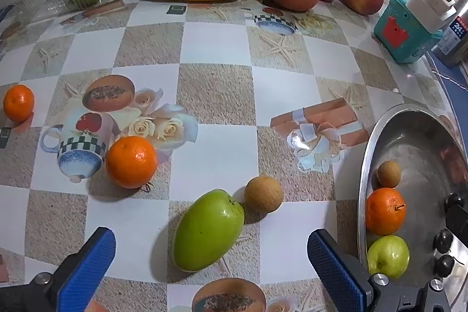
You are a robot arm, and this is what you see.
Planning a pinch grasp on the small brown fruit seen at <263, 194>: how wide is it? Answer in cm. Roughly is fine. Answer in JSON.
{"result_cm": 3}
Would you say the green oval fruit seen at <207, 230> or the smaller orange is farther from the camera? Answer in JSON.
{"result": "smaller orange"}
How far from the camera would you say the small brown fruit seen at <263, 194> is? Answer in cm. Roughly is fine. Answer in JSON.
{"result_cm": 15}
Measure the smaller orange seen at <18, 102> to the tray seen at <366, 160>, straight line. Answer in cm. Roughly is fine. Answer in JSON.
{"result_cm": 31}
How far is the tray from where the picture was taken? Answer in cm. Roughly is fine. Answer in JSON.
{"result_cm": 15}
